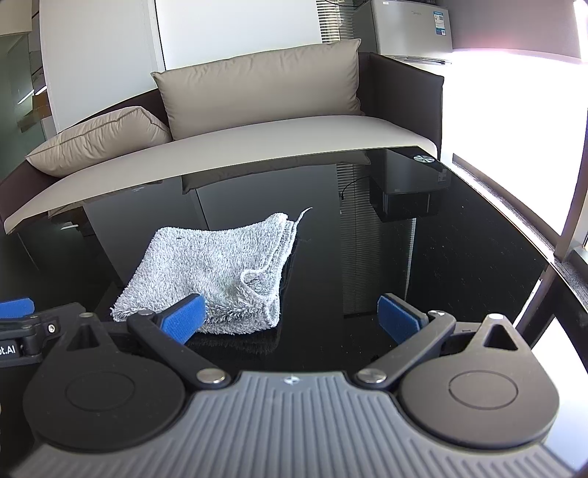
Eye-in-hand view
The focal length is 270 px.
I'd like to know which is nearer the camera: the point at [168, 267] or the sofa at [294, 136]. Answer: The point at [168, 267] is closer.
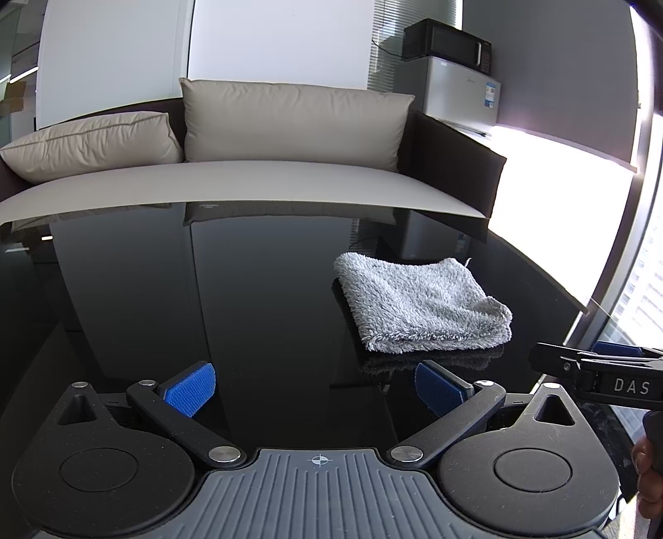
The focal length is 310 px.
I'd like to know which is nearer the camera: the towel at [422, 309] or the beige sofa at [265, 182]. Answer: The towel is closer.
